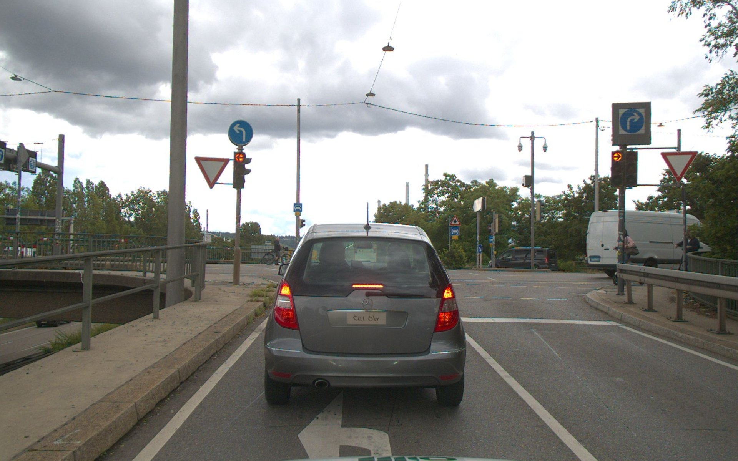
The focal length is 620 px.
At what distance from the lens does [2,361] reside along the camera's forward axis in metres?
41.7

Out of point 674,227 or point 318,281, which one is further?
point 674,227

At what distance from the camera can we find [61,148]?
134 ft

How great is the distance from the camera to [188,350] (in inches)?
267

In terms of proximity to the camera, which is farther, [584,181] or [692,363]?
[584,181]

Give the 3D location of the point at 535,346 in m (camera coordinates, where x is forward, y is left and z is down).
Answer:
(8.43, -2.18, 1.55)

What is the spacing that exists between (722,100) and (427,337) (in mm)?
18925

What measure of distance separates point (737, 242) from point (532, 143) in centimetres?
1502

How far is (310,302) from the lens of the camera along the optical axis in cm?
503

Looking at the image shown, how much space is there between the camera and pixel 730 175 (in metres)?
14.4

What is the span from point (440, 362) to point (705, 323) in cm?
713

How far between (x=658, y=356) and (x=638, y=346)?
2.47 feet

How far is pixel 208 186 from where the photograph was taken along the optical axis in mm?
14608

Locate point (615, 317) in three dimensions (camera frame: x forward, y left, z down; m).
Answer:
(11.92, -4.61, 1.67)

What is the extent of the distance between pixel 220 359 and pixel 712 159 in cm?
1512

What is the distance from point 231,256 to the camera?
40.7 metres

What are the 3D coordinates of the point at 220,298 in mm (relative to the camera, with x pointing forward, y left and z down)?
(12157, 3019, 1343)

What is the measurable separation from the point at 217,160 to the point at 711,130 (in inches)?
612

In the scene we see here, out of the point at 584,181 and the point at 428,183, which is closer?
the point at 584,181

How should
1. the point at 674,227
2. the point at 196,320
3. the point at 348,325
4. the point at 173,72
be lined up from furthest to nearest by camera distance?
the point at 674,227, the point at 173,72, the point at 196,320, the point at 348,325

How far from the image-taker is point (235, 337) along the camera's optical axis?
332 inches

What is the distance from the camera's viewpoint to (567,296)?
1624cm

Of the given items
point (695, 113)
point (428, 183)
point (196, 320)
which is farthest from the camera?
point (428, 183)
